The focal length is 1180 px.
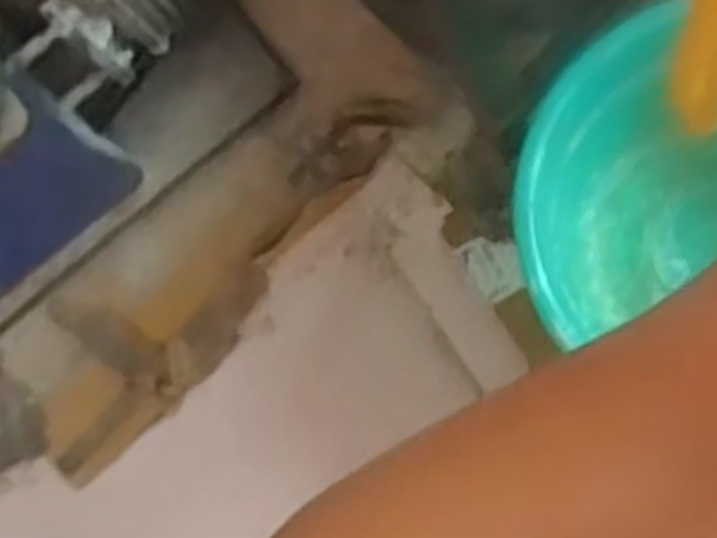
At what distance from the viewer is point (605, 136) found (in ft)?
4.34

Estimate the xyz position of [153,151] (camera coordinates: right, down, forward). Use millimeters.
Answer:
(-244, -141, 1486)

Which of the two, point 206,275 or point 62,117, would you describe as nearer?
point 62,117

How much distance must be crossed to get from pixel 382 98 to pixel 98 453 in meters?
0.55

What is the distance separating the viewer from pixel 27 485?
1493 millimetres

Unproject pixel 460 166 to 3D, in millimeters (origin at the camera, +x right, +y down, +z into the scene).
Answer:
(122, -121, 1399)

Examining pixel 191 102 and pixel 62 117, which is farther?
pixel 191 102

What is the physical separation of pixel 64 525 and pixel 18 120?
1.808 ft

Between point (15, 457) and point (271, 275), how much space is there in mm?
402

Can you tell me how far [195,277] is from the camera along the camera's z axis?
57.96 inches

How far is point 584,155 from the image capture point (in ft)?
4.29

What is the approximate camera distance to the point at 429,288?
1.41 meters

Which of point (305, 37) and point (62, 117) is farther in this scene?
point (305, 37)

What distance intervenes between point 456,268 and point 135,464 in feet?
1.52

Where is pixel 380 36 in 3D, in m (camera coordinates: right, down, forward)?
(0.028, -0.266, 1.376)

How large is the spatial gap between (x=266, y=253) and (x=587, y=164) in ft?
1.33

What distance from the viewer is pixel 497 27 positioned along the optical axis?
1.12 meters

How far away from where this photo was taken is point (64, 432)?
1.50 m

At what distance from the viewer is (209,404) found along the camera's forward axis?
4.867ft

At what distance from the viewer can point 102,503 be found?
1.49 metres

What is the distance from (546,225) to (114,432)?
1.984 ft
